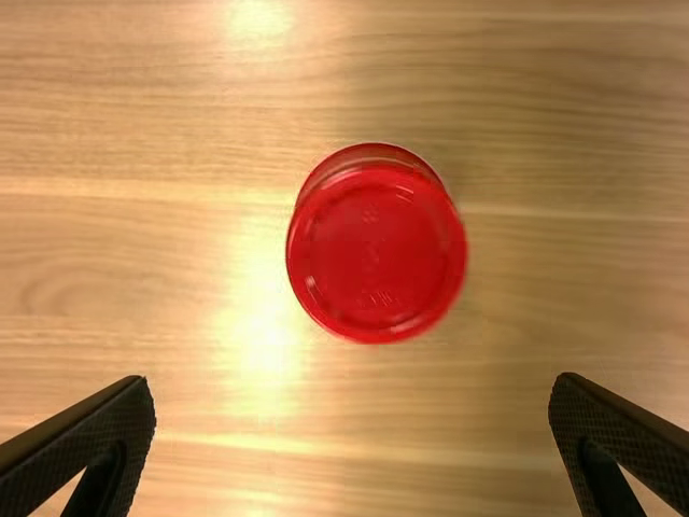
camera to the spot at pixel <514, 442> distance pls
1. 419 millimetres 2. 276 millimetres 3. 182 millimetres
2
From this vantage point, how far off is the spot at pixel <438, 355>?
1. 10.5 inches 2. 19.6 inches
1
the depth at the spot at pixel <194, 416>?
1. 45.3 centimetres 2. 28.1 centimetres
2
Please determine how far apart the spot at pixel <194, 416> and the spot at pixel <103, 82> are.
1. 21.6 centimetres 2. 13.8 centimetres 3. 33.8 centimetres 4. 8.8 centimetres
1
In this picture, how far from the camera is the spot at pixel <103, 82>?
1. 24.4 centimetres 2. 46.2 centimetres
1
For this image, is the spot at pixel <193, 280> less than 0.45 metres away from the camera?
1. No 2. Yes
2
